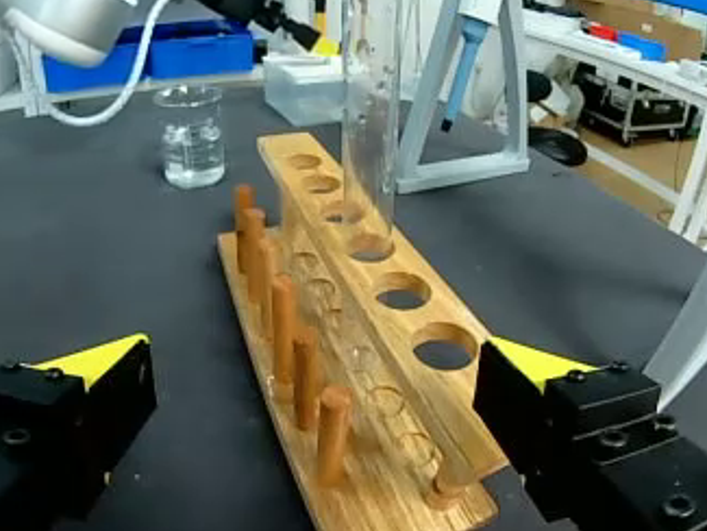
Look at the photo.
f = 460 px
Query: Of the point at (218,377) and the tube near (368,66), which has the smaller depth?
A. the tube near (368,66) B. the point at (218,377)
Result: A
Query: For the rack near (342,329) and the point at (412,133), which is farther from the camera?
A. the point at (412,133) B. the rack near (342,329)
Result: A
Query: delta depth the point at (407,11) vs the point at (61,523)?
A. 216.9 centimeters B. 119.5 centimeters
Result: A
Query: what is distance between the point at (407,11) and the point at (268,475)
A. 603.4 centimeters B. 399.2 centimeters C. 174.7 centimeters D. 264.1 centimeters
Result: D
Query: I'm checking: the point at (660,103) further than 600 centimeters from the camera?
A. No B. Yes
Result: A
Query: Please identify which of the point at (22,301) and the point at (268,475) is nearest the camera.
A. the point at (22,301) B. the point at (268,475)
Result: B
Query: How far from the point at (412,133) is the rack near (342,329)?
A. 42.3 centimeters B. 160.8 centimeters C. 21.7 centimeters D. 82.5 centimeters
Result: C
